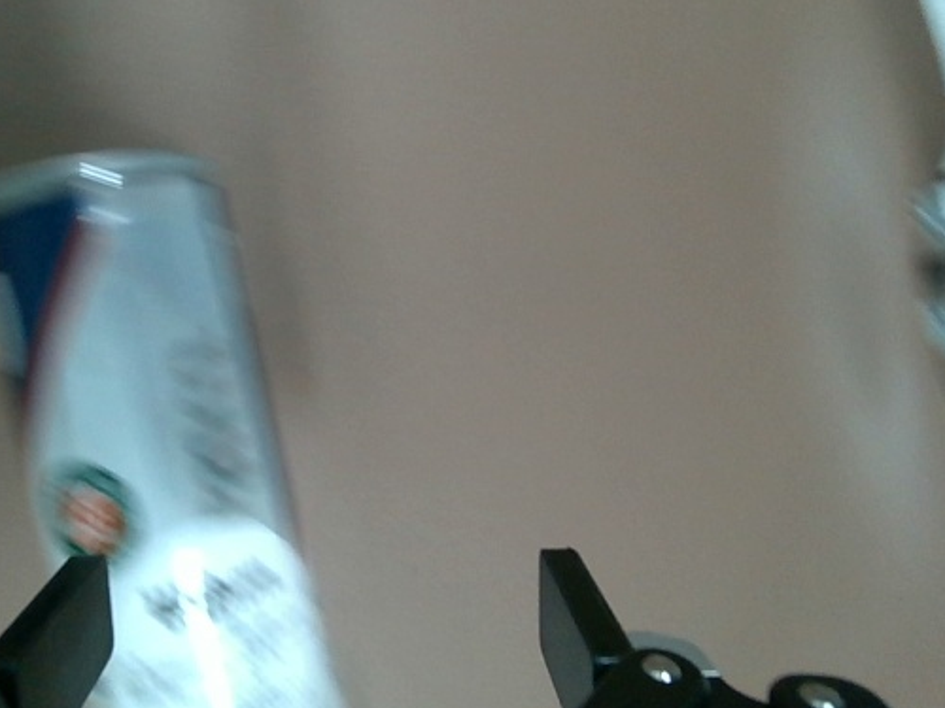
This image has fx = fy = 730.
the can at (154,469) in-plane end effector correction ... Left 5 cm, then up 1 cm.
